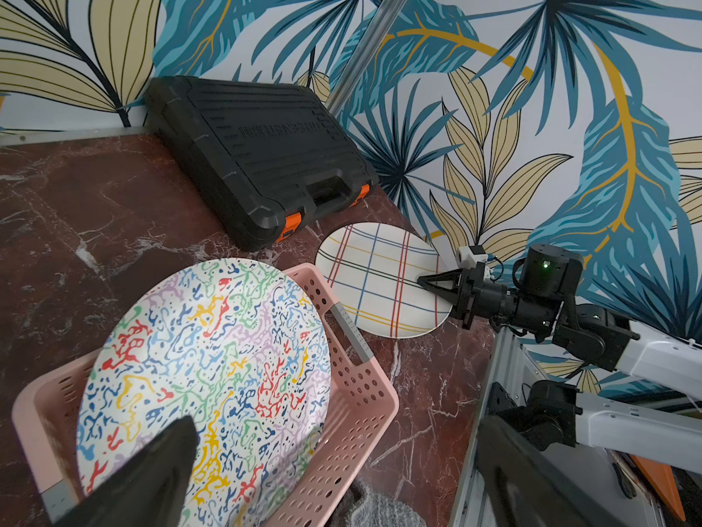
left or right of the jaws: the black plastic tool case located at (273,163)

left

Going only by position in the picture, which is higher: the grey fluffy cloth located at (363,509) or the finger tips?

the finger tips

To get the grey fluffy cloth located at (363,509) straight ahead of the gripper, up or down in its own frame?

down

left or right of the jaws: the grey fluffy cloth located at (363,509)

right

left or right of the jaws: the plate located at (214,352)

left

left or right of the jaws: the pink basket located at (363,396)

right

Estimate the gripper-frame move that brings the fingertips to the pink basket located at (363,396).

39 millimeters right, 242 millimeters down and 216 millimeters forward

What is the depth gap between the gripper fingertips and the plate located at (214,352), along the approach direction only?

163 millimeters

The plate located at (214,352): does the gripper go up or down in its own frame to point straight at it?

down

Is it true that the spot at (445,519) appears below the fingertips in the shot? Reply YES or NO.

YES

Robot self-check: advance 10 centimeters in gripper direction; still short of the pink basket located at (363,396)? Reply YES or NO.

YES

